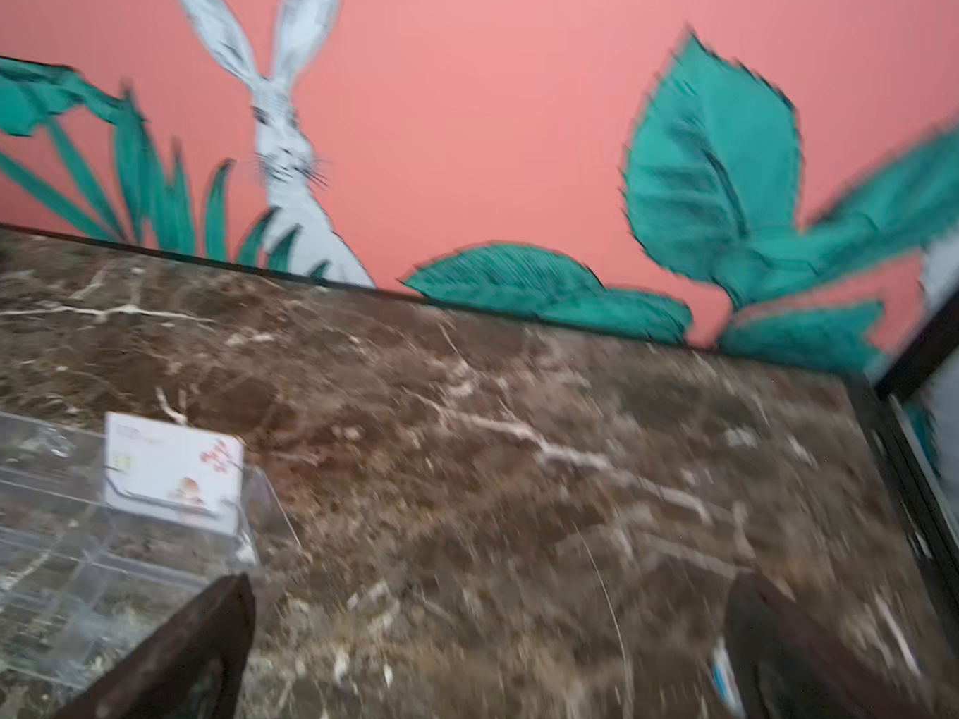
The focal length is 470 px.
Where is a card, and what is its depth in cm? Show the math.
Position in the image: (173, 469)
Edges: (161, 519), (181, 425)
Apparent size = sqrt((181 - 161)^2 + (519 - 425)^2) = 96 px
Actual size: about 5.6 cm
Depth = focal length * actual size / apparent size = 470 * 5.6 / 96 = 27.4 cm
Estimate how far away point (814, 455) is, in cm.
41.7
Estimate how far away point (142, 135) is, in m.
0.529
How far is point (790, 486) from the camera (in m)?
0.396
